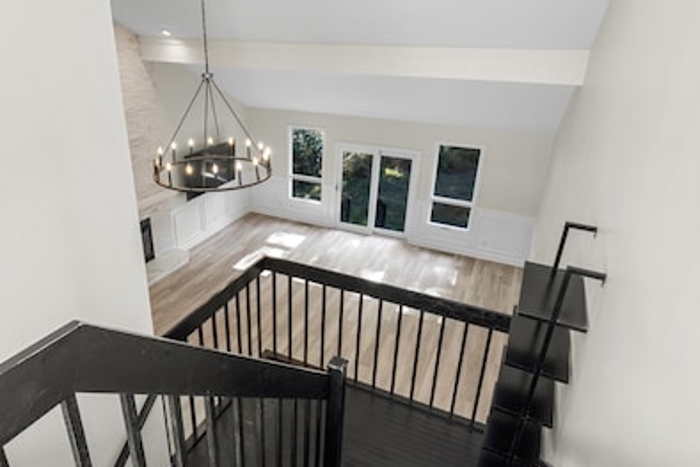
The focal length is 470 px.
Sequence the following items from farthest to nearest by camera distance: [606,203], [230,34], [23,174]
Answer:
[230,34], [606,203], [23,174]

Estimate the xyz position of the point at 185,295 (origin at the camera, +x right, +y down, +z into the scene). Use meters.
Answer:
(-2.37, 0.88, 6.54)

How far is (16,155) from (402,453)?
244cm

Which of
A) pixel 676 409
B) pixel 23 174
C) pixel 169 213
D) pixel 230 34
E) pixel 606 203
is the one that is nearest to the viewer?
pixel 676 409

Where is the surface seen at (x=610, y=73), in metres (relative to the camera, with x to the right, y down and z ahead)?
(1.53, -0.96, 3.02)

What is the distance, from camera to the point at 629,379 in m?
1.39

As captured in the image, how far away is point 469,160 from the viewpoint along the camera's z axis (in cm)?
797

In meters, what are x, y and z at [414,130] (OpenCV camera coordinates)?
(1.02, -1.73, 8.05)

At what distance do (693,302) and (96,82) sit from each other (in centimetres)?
174

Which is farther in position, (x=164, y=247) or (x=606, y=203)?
(x=164, y=247)

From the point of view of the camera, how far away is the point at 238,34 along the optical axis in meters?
5.23

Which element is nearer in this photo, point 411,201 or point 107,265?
point 107,265

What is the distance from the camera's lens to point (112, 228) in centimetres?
168

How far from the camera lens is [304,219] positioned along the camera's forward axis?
9.16 meters

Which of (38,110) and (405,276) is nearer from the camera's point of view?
(38,110)

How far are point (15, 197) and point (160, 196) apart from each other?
5.88m

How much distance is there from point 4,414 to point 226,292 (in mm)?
1903

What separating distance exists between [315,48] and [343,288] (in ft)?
11.1

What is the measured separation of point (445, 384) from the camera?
5126mm

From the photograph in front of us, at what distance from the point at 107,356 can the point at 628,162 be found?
205 cm

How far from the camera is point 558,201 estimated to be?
4.84 m

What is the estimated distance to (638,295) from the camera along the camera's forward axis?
1.48 meters

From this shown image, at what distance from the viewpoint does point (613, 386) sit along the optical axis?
1521mm
